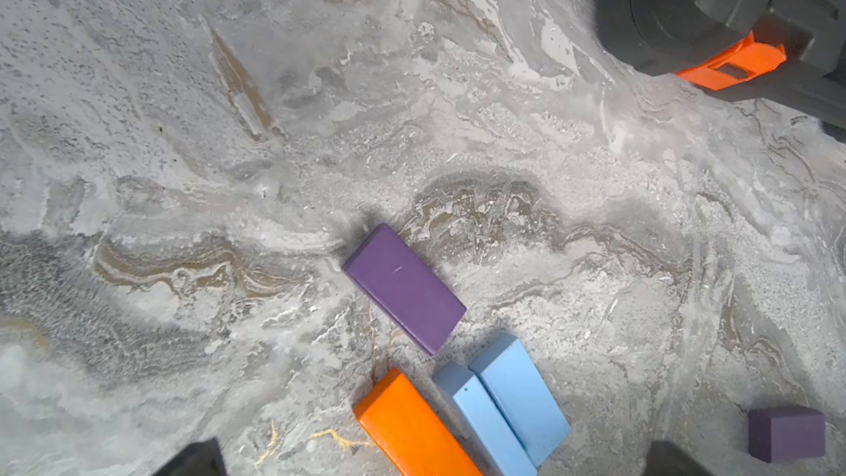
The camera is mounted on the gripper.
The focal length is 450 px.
The gap between the jaw tips and the orange block @ (396, 417) is about 12.2 cm.
Compared with the jaws, the purple block @ (387, 269) is off to the left.
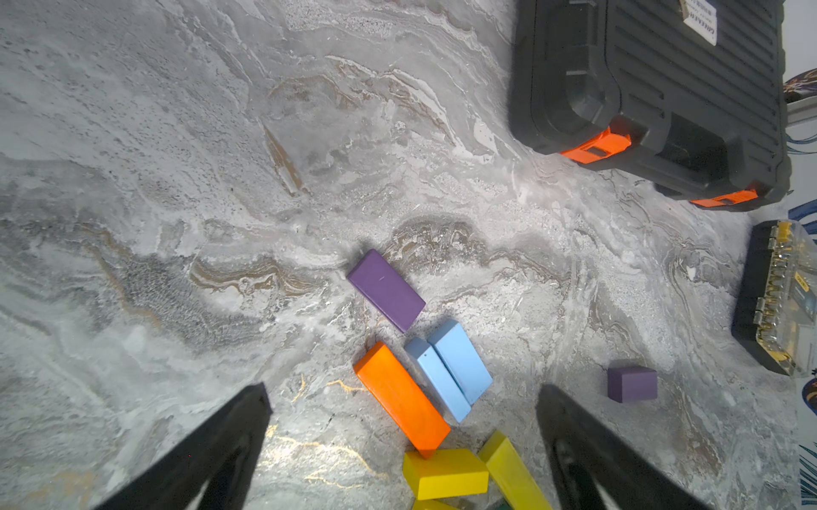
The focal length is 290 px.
The gap between the jaw tips and the teal block @ (449, 341) is about 14.4 cm.
Compared with the jaws, the purple block @ (372, 277) is off to the left.
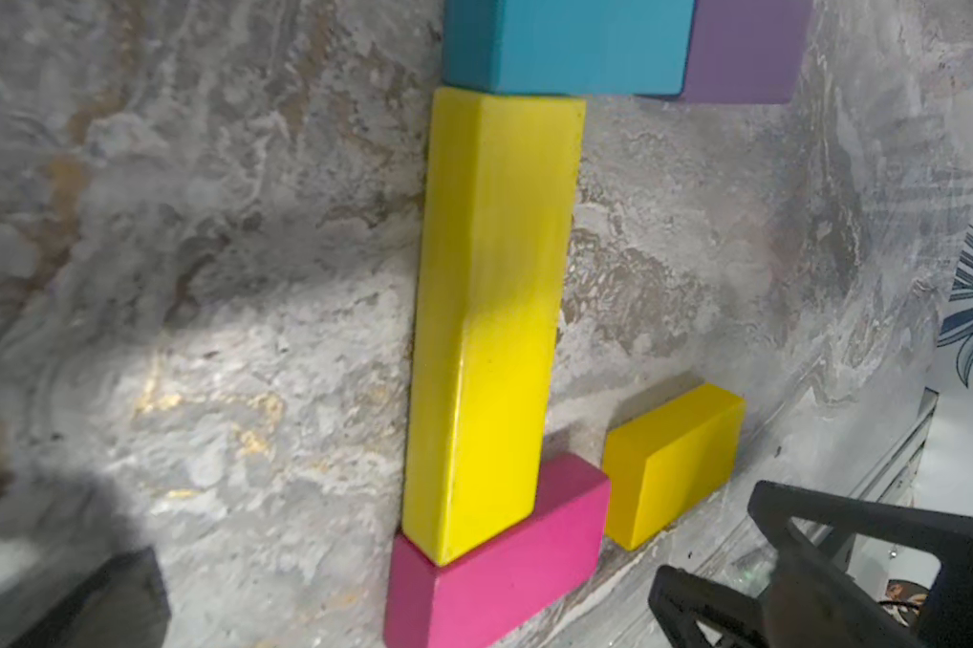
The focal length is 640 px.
The gap between the jaw tips and the long yellow block @ (500, 142) is about 6.7 cm.
Compared with the jaws, the purple block @ (748, 38) is off to the right.
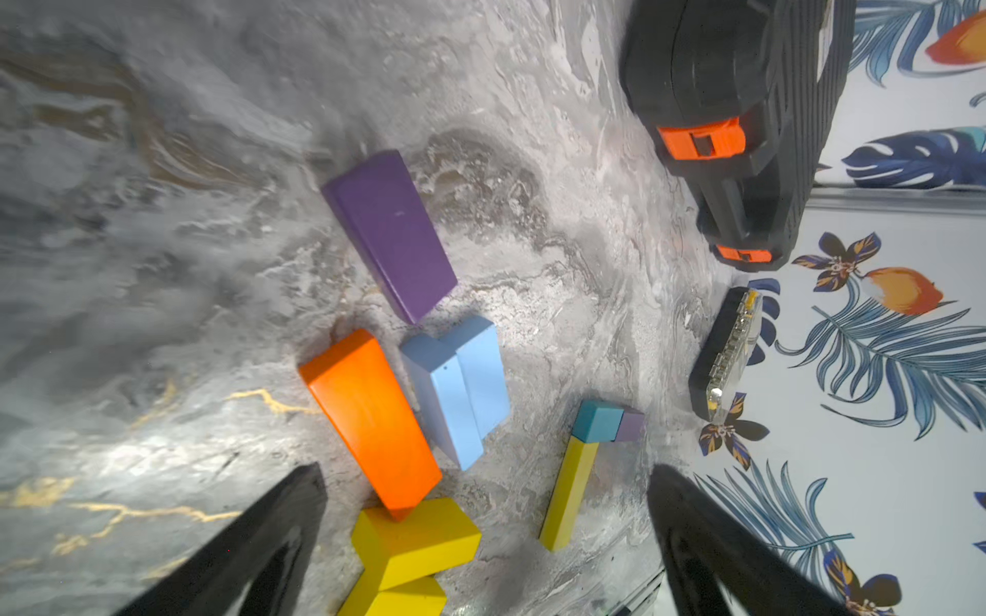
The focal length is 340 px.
The gap between the jaw tips and the long yellow block @ (580, 454) is about 22.2 cm.
Compared with the jaws, the orange block @ (351, 379) is off to the left.
